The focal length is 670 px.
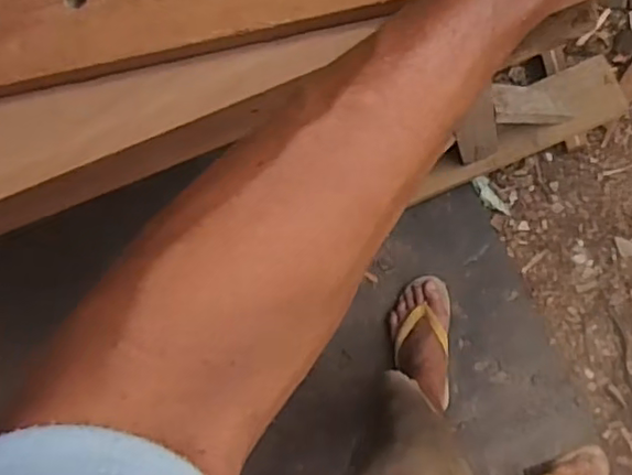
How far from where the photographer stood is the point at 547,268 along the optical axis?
45.16 inches

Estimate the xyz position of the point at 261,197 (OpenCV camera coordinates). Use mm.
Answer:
(-16, -13, 217)

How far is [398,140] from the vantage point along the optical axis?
23.8cm

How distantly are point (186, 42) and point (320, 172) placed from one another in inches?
7.43

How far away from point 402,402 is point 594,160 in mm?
625

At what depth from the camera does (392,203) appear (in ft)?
0.79

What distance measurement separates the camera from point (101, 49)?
38.9 cm

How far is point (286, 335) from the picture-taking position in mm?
222

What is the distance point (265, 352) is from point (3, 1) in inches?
12.18

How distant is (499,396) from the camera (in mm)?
1141

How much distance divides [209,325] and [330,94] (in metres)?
0.09

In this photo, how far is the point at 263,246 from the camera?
212 millimetres

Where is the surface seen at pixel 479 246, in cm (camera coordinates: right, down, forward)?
(29.3, 1.3, 116.0)

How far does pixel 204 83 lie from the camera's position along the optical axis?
38.3cm

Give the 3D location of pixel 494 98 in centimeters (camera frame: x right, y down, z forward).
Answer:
(25.7, -19.8, 91.5)

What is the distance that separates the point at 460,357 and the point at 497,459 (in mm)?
178

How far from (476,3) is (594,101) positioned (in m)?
0.93

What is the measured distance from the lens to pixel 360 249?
23.5 cm
